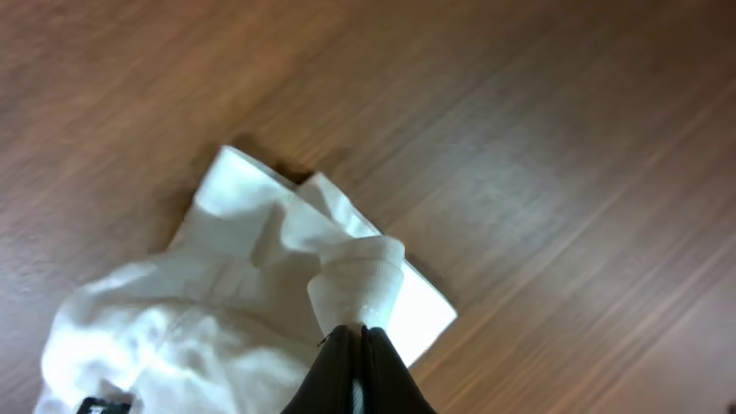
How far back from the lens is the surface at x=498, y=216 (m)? 0.205 m
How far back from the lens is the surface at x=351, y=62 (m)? 0.161 m
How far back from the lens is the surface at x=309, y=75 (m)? 0.157 m
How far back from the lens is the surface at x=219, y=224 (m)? 0.155 m
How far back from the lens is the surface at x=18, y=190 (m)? 0.138 m
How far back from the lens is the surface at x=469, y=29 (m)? 0.173 m
